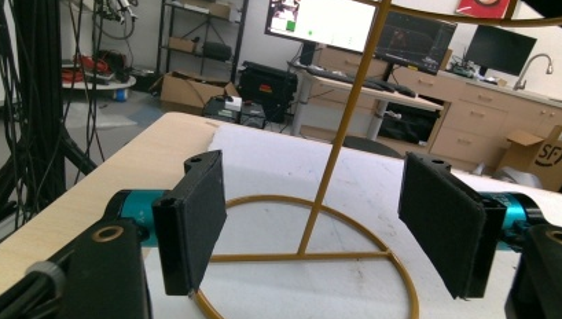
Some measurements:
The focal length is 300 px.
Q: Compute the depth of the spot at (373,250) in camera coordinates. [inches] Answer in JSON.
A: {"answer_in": 9.7}
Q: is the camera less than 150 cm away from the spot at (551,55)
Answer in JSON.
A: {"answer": false}
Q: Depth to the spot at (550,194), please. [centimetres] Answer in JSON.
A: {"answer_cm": 52.5}
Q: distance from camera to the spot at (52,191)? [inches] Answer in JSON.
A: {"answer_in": 39.3}
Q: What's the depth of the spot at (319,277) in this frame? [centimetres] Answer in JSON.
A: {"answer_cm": 20.6}
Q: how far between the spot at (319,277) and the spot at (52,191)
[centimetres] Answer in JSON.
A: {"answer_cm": 111.9}
